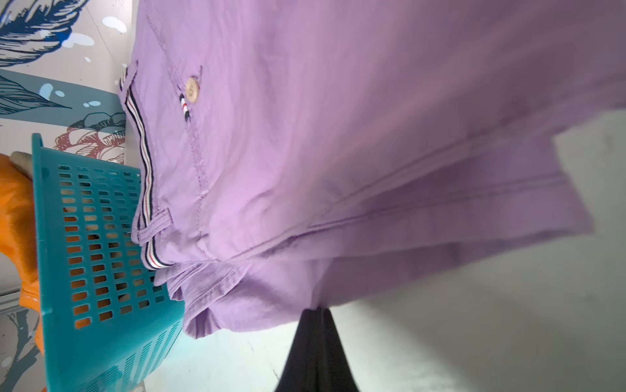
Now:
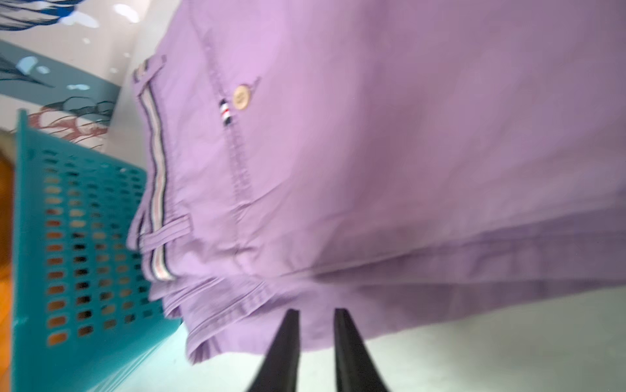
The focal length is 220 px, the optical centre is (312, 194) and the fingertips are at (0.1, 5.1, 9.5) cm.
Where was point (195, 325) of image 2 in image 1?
[187, 305]
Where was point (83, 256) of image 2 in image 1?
[99, 254]
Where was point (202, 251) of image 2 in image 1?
[180, 240]
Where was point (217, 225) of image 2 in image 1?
[188, 216]
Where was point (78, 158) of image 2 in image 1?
[89, 170]
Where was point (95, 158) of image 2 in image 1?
[104, 168]
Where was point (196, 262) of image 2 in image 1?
[175, 251]
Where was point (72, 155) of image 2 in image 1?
[84, 168]
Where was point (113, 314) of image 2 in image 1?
[129, 301]
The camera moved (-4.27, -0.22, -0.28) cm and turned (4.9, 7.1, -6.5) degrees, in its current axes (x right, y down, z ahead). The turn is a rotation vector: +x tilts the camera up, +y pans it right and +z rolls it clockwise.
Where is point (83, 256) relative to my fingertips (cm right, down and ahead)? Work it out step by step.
Match in image 1: (99, 254)
Lens distortion: small
With the camera's turn undone = (99, 254) rotated by (-4.9, -7.1, 6.5) degrees = (24, 255)
Shift in x = 24 − 83 = -59 px
Pixels from centre = 24 − 312 = -288 px
Depth = (focal length × move right − pixels from centre × move ahead) ÷ shift = (220 × (-4.27) − (-288) × (-0.28)) ÷ (-59) = (-939.4 − 80.64) ÷ (-59) = -1020.04 ÷ (-59) = 17.3 cm
Right of the camera ≈ -18.1 cm
Down from the camera ≈ 4.6 cm
From the fingertips = (right, down, depth) − fingertips = (-18.1, 4.6, 17.3) − (0.1, 5.1, 9.5) = (-18.2, -0.5, 7.8) cm
Would the fingertips close on that exact spot? no
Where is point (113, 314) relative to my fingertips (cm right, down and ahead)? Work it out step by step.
Match in image 1: (129, 301)
Lens distortion: small
With the camera's turn undone = (129, 301) rotated by (-4.9, -7.1, 6.5) degrees = (52, 314)
Shift in x = 52 − 113 = -61 px
Pixels from centre = 52 − 312 = -260 px
Depth = (focal length × move right − pixels from centre × move ahead) ÷ shift = (220 × (-4.27) − (-260) × (-0.28)) ÷ (-61) = (-939.4 − 72.8) ÷ (-61) = -1012.2 ÷ (-61) = 16.6 cm
Right of the camera ≈ -15.1 cm
Down from the camera ≈ 8.5 cm
From the fingertips = (right, down, depth) − fingertips = (-15.1, 8.5, 16.6) − (0.1, 5.1, 9.5) = (-15.2, 3.4, 7.1) cm
Would the fingertips close on that exact spot? no
